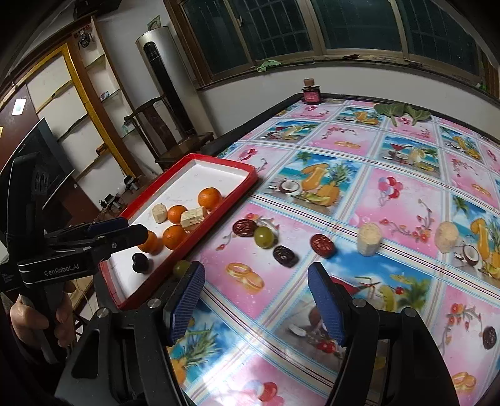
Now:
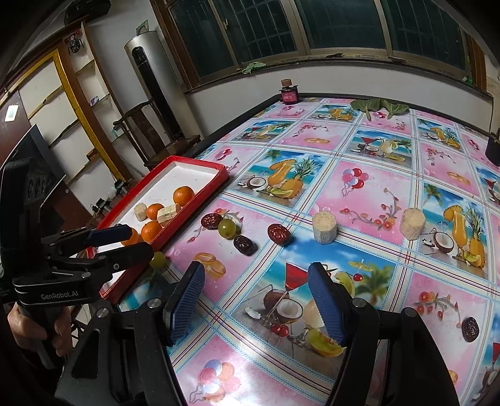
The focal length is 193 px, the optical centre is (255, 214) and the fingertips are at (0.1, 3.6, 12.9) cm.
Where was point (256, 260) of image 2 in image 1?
[297, 273]
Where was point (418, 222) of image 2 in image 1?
[453, 236]
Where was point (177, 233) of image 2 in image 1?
[204, 239]
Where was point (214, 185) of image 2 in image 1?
[244, 188]
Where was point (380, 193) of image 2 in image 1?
[415, 204]
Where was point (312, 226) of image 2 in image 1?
[356, 237]
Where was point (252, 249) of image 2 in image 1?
[293, 261]
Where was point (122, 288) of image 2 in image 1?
[141, 297]
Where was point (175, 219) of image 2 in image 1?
[203, 224]
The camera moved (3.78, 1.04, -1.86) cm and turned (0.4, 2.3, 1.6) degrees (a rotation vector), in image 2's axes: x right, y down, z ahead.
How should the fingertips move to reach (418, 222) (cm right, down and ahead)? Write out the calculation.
Match in image 1: (453, 236)
Lens distortion: too large to triangulate
Depth ≈ 15.1 cm
Right of the camera ≈ 17.5 cm
Down from the camera ≈ 0.8 cm
From the fingertips = (right, down, depth) - fingertips = (17.5, 0.8, 15.1) - (0.1, 3.6, 12.9) = (17.4, -2.8, 2.2) cm
Between the fingers? no
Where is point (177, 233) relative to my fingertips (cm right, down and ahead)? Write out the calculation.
Match in image 1: (204, 239)
Lens distortion: too large to triangulate
Depth ≈ 28.4 cm
Right of the camera ≈ -12.1 cm
Down from the camera ≈ 2.9 cm
From the fingertips = (right, down, depth) - fingertips = (-12.1, 2.9, 28.4) - (0.1, 3.6, 12.9) = (-12.2, -0.7, 15.5) cm
Between the fingers? no
